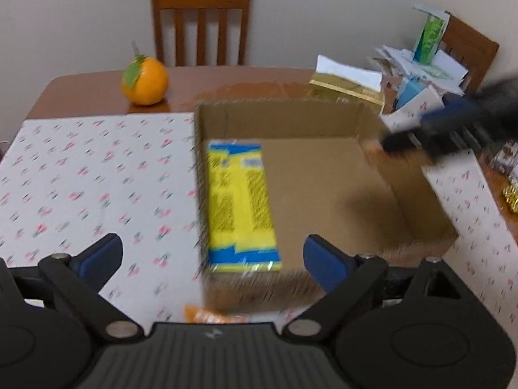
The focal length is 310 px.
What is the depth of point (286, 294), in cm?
23.5
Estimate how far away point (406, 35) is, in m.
1.211
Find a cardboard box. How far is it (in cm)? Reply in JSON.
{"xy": [324, 190], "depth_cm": 36.4}
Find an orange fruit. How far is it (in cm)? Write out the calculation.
Location: (144, 84)
Opposite edges: (122, 74), (167, 87)
Size in pixels = √((167 − 122)² + (87 − 74)²) = 47 px
True size ≈ 7.7 cm
Depth = focal length × true size / size in pixels = 310 × 7.7 / 47 = 50.8 cm
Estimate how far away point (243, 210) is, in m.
0.310
